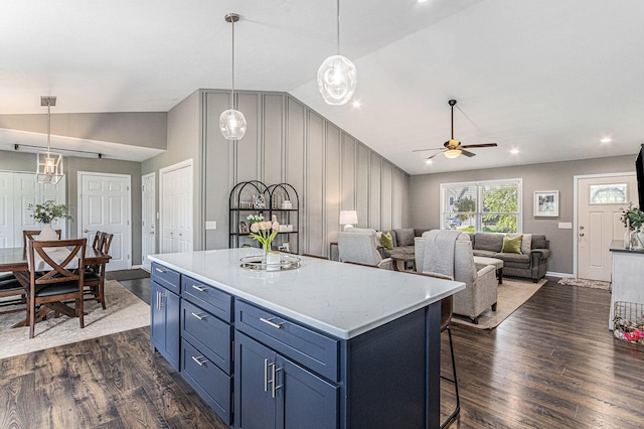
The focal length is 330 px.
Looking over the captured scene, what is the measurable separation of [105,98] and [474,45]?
190 inches

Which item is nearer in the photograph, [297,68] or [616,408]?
[616,408]

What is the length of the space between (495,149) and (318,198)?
3.59 metres

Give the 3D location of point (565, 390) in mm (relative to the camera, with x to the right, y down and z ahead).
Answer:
(1735, 1254, 2340)

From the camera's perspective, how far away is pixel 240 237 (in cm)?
521

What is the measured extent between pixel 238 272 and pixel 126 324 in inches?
93.8

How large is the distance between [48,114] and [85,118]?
494 millimetres

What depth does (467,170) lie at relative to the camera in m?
7.76

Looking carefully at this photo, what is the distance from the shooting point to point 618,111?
464 cm

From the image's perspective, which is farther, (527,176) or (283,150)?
(527,176)

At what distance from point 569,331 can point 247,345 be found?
3.61 m

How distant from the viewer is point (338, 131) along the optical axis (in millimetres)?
6684

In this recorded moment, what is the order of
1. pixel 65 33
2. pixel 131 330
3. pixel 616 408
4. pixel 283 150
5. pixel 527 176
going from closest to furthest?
pixel 616 408
pixel 65 33
pixel 131 330
pixel 283 150
pixel 527 176

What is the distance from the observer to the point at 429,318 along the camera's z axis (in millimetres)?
1609

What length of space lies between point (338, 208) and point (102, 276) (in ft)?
13.5

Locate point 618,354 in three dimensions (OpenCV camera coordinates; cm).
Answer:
(265, 125, 293)

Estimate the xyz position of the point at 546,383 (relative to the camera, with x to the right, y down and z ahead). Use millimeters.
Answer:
(1671, 1252, 2436)

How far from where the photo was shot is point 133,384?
242cm

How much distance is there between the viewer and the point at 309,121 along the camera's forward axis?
6.07 m

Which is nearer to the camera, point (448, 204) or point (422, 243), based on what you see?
point (422, 243)

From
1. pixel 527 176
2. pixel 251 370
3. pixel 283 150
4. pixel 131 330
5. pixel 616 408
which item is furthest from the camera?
pixel 527 176

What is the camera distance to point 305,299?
1497 mm

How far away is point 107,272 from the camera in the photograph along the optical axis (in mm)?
6516
